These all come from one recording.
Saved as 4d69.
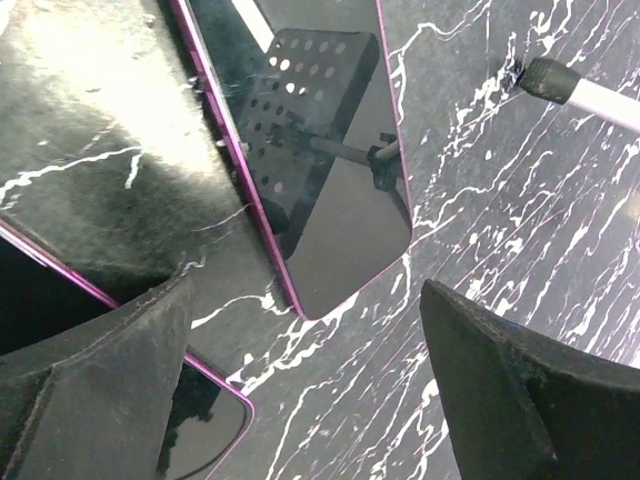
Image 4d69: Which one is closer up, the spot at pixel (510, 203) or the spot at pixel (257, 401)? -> The spot at pixel (257, 401)
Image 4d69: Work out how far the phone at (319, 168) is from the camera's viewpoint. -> 6.7 inches
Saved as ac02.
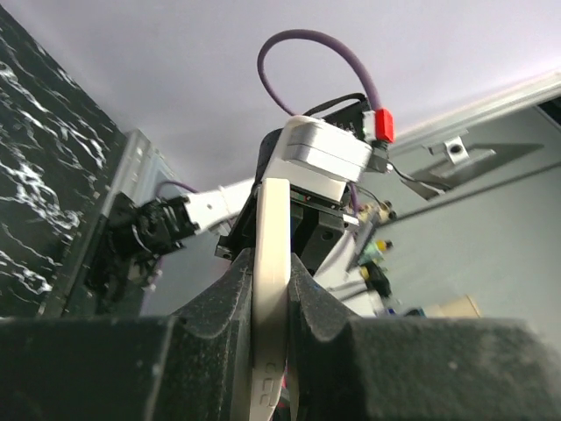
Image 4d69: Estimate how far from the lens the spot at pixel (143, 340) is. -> 4.2 inches
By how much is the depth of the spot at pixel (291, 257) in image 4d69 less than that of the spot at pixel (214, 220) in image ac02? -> 15.0 inches
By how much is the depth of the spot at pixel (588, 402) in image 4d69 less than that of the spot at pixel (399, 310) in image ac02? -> 93.0 inches
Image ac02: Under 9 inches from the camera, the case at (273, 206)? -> Yes
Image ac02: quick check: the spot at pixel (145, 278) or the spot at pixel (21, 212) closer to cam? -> The spot at pixel (21, 212)
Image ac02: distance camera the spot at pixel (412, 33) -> 24.6 inches
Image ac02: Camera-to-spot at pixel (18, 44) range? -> 21.0 inches
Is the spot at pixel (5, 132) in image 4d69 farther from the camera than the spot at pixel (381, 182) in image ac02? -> No
